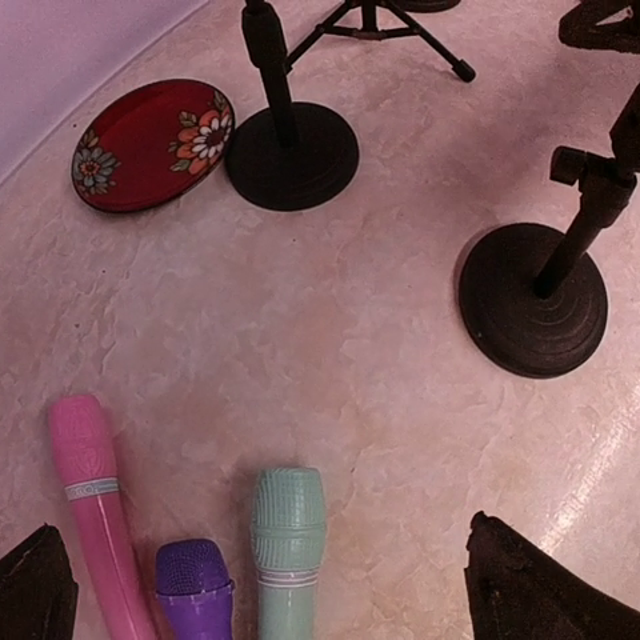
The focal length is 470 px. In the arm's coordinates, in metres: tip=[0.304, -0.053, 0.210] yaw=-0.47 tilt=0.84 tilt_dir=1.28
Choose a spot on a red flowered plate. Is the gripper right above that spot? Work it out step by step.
Red flowered plate: pixel (150, 147)
Spot straight below the gripper: (332, 513)
Gap right in the picture ≈ -0.140 m
Gap up in the picture ≈ 0.311 m
Picture right, in the arm's axes = (cos(yaw), sin(yaw)) = (cos(-0.47), sin(-0.47)) = (0.892, -0.453)
Picture up, in the arm's axes = (-sin(yaw), cos(yaw)) = (0.453, 0.892)
Move = gap right × picture right + gap up × picture up = -0.140 × (0.892, -0.453) + 0.311 × (0.453, 0.892) = (0.016, 0.341) m
Target = tip + move = (0.304, -0.053) + (0.016, 0.341) = (0.320, 0.288) m
Distance to move = √(0.016² + 0.341²) = 0.341 m
Lined up (within 0.02 m)? 0.341 ≥ 0.02, so no
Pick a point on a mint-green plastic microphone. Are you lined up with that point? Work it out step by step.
Mint-green plastic microphone: pixel (290, 512)
Spot straight below the gripper: (332, 513)
Gap right in the picture ≈ -0.021 m
Gap up in the picture ≈ 0.003 m
Picture right, in the arm's axes = (cos(yaw), sin(yaw)) = (cos(-0.47), sin(-0.47)) = (0.892, -0.453)
Picture up, in the arm's axes = (-sin(yaw), cos(yaw)) = (0.453, 0.892)
Move = gap right × picture right + gap up × picture up = -0.021 × (0.892, -0.453) + 0.003 × (0.453, 0.892) = (-0.017, 0.012) m
Target = tip + move = (0.304, -0.053) + (-0.017, 0.012) = (0.287, -0.041) m
Distance to move = √((-0.017)² + 0.012²) = 0.021 m
Lined up (within 0.02 m)? 0.021 ≥ 0.02, so no
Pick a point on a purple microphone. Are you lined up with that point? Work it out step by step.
Purple microphone: pixel (195, 583)
Spot straight below the gripper: (332, 513)
Gap right in the picture ≈ -0.075 m
Gap up in the picture ≈ -0.039 m
Picture right, in the arm's axes = (cos(yaw), sin(yaw)) = (cos(-0.47), sin(-0.47)) = (0.892, -0.453)
Picture up, in the arm's axes = (-sin(yaw), cos(yaw)) = (0.453, 0.892)
Move = gap right × picture right + gap up × picture up = -0.075 × (0.892, -0.453) + (-0.039) × (0.453, 0.892) = (-0.085, -0.001) m
Target = tip + move = (0.304, -0.053) + (-0.085, -0.001) = (0.219, -0.054) m
Distance to move = √((-0.085)² + (-0.001)²) = 0.085 m
Lined up (within 0.02 m)? 0.085 ≥ 0.02, so no
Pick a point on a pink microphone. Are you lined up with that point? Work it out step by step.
Pink microphone: pixel (84, 459)
Spot straight below the gripper: (332, 513)
Gap right in the picture ≈ -0.155 m
Gap up in the picture ≈ 0.035 m
Picture right, in the arm's axes = (cos(yaw), sin(yaw)) = (cos(-0.47), sin(-0.47)) = (0.892, -0.453)
Picture up, in the arm's axes = (-sin(yaw), cos(yaw)) = (0.453, 0.892)
Move = gap right × picture right + gap up × picture up = -0.155 × (0.892, -0.453) + 0.035 × (0.453, 0.892) = (-0.122, 0.101) m
Target = tip + move = (0.304, -0.053) + (-0.122, 0.101) = (0.182, 0.048) m
Distance to move = √((-0.122)² + 0.101²) = 0.158 m
Lined up (within 0.02 m)? 0.158 ≥ 0.02, so no
